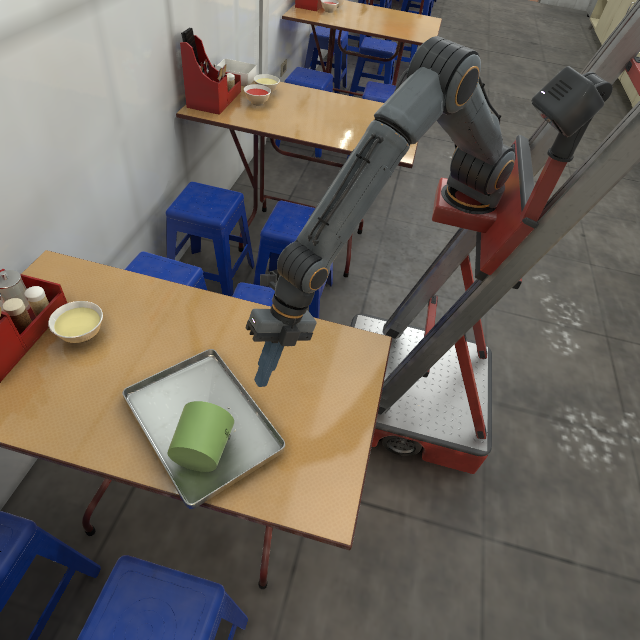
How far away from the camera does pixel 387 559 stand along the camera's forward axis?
5.240 ft

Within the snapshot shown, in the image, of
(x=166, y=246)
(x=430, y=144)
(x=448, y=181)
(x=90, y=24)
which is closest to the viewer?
(x=448, y=181)

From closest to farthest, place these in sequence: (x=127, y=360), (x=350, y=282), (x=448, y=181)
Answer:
(x=127, y=360)
(x=448, y=181)
(x=350, y=282)

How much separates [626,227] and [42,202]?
129.02 inches

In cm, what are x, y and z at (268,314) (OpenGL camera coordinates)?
(-9.8, 1.0, -92.4)

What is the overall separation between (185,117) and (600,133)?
3640mm

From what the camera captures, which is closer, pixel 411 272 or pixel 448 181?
pixel 448 181

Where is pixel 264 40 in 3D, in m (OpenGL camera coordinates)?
(-0.326, 1.643, -2.849)

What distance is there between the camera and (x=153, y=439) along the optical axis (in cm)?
102.5

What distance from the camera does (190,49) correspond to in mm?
1899

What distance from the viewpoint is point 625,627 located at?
1.531 meters

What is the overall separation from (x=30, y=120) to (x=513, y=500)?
1971 millimetres

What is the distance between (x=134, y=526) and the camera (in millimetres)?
1588

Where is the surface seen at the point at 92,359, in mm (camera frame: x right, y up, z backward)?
(-540, -94, -1151)

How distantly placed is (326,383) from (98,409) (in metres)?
0.515

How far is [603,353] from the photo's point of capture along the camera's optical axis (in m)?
2.337

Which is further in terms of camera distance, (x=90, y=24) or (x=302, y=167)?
(x=302, y=167)

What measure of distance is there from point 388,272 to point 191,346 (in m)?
1.571

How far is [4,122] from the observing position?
48.04 inches

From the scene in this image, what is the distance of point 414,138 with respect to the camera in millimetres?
834

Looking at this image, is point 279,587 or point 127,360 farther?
point 279,587

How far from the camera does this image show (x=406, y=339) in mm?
2012

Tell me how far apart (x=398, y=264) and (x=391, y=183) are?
823 millimetres
